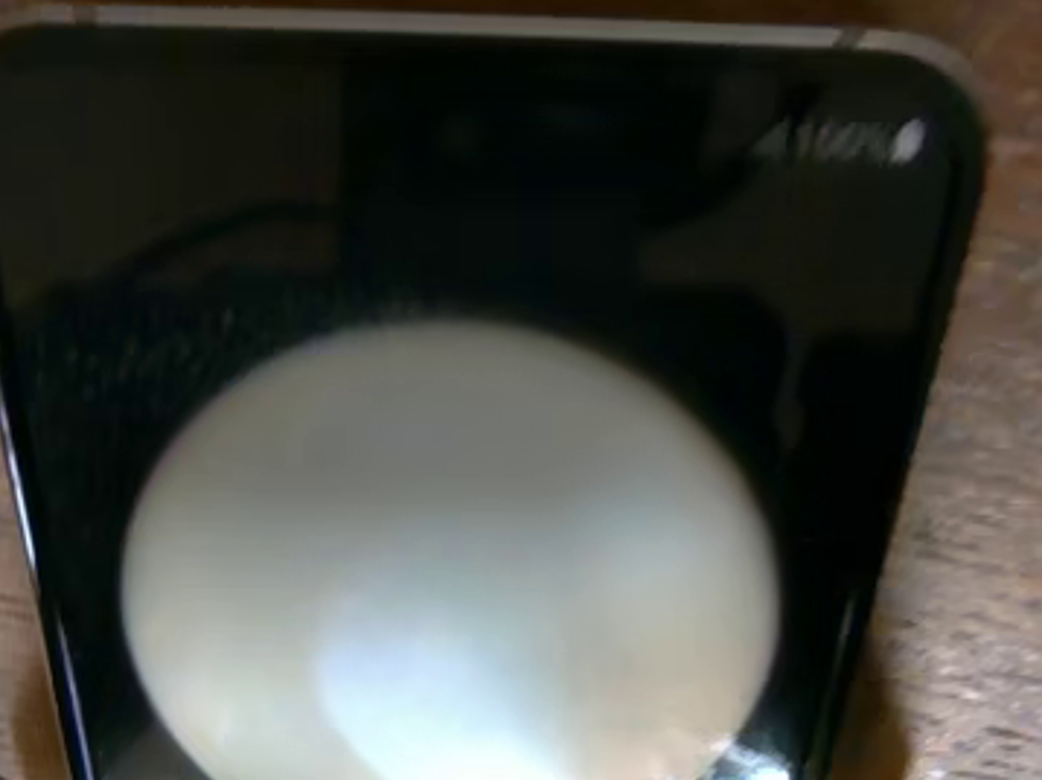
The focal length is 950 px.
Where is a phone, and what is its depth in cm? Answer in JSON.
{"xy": [263, 181], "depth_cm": 6.5}
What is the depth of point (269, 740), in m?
0.087
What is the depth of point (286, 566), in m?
0.079
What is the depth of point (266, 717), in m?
0.086
